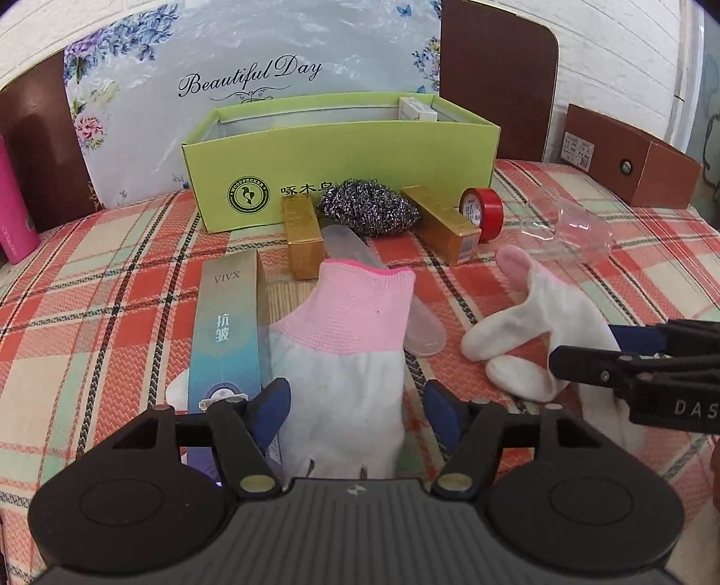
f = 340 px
Estimate the distance between the camera and the spot at pixel 580,308. (in cm) No need to be exact.
Answer:
16
please estimate depth for the spot at pixel 429,310
(in cm) No need to be exact.
Answer:
21
Compute the depth of the spot at pixel 200,168 in camera coordinates. (in cm) No need to be exact.
Answer:
24
Quick check: how far is the spot at pixel 200,168 from the spot at pixel 251,165 (cm)? No need to be exact.
Answer:
4
So how far away from us is the spot at pixel 251,165 in this picture (cm)? No need to be exact.
Answer:
25
